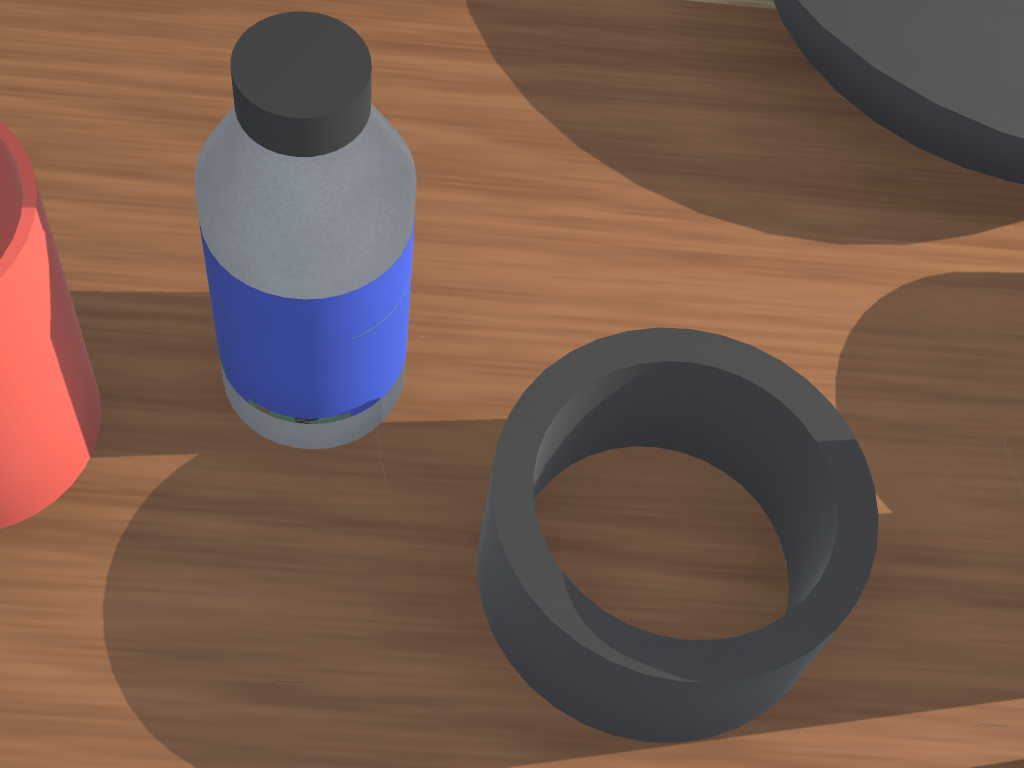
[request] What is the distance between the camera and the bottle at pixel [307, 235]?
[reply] Approximately 34 centimetres.
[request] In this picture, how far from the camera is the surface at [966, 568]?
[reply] 42 centimetres or so.
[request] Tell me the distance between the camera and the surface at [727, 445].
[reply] 41 centimetres.
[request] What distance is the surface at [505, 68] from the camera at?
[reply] 49 centimetres from the camera.
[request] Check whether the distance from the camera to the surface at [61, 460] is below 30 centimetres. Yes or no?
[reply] no
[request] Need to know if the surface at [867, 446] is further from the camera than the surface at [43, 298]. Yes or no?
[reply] yes
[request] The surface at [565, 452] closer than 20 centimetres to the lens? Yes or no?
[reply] no
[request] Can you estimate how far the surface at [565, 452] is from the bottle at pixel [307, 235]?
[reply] The distance is about 11 centimetres.
